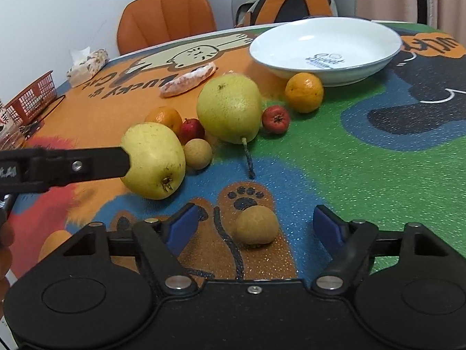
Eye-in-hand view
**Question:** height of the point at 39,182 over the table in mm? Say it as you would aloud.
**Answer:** One hundred five millimetres.

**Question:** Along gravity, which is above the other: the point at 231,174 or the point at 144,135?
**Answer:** The point at 144,135.

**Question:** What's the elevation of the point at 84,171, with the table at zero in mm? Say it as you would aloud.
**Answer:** Eighty-eight millimetres.

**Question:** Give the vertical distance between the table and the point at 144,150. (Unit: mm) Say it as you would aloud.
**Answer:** Fifty-one millimetres.

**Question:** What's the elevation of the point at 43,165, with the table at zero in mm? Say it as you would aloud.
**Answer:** One hundred nine millimetres.

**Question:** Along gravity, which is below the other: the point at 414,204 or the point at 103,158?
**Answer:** The point at 414,204.

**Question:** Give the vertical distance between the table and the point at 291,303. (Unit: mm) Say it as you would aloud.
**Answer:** Ninety-three millimetres.

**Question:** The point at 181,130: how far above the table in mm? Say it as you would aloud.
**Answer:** Sixteen millimetres.

